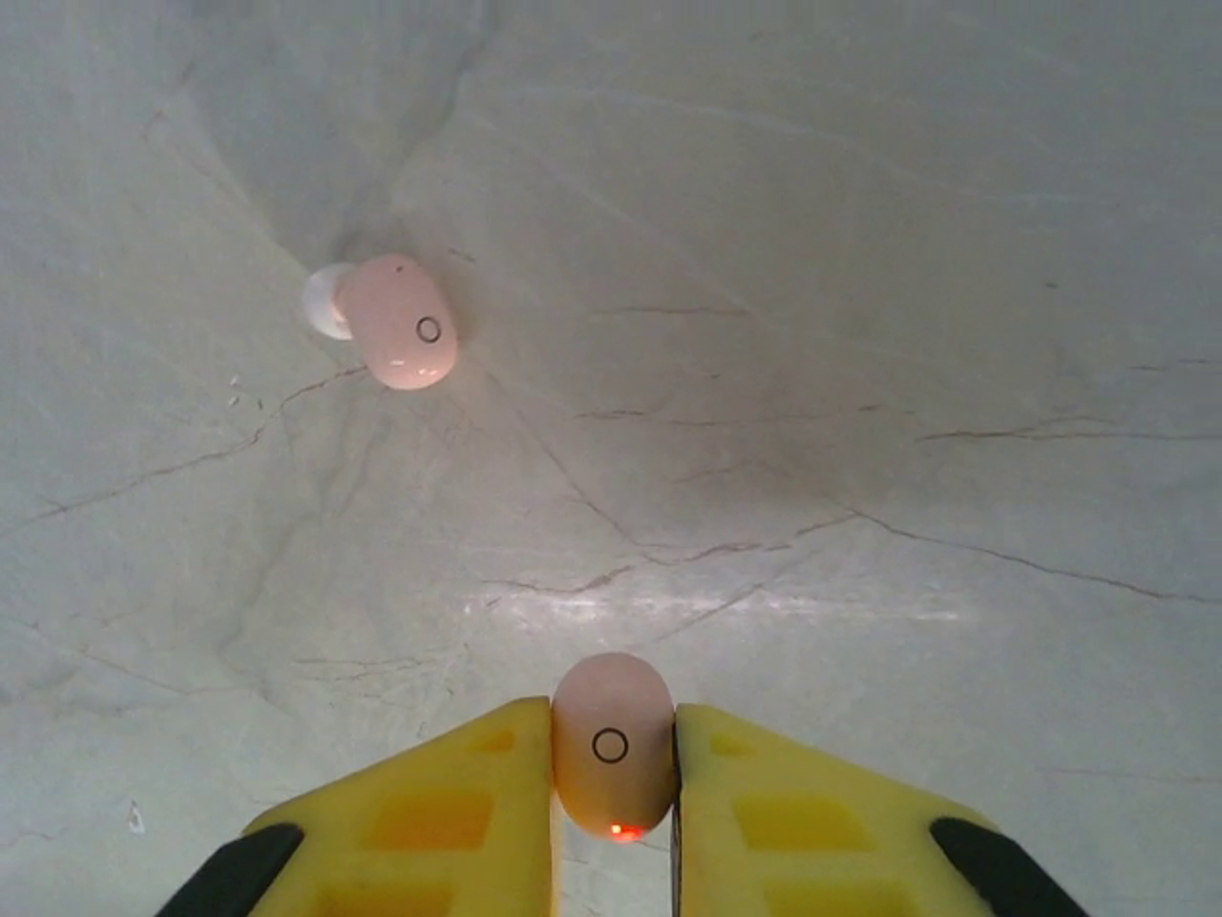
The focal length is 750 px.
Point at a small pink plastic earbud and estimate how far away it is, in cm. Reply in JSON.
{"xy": [611, 717], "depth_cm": 8.5}
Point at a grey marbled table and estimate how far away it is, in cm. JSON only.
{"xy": [860, 344], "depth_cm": 11.1}
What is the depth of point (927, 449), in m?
0.113
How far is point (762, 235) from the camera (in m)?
0.109
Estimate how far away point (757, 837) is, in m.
0.068
